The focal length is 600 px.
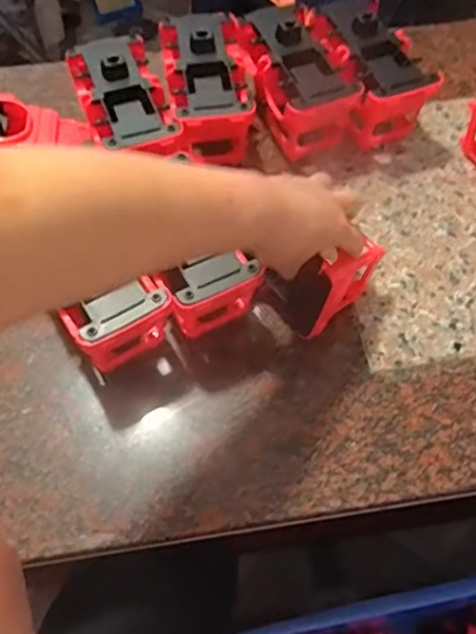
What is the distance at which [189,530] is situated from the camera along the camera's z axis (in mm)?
466

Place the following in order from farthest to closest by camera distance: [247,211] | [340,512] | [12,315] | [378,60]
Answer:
[378,60]
[340,512]
[247,211]
[12,315]

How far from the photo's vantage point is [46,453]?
1.633 feet

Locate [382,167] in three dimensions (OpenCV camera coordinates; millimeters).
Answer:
(158, -164, 666)

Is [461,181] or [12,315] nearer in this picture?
[12,315]

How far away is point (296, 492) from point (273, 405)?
7.7 centimetres

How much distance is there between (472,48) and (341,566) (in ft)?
2.81

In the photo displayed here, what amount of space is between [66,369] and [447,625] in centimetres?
75.0

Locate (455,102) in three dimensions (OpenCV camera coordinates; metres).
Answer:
(0.258, -0.255, 0.724)

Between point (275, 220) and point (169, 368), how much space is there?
0.21 m

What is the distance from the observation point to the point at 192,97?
60.0 cm

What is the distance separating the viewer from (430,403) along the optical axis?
1.712ft

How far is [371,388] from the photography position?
1.737 feet

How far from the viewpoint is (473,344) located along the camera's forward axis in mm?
554

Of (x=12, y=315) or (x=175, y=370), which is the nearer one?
(x=12, y=315)

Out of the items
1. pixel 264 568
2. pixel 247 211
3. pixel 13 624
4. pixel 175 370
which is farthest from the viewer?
pixel 264 568

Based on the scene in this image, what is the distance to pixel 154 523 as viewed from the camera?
46.8 centimetres

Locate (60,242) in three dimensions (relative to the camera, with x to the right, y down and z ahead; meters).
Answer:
(-0.073, -0.030, 0.246)

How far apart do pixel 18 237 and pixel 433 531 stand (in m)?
1.04

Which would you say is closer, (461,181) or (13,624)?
(13,624)

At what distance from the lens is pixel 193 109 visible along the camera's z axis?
57.8 cm

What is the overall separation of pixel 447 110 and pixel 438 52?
104 millimetres

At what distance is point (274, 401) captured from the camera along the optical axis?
52.2cm
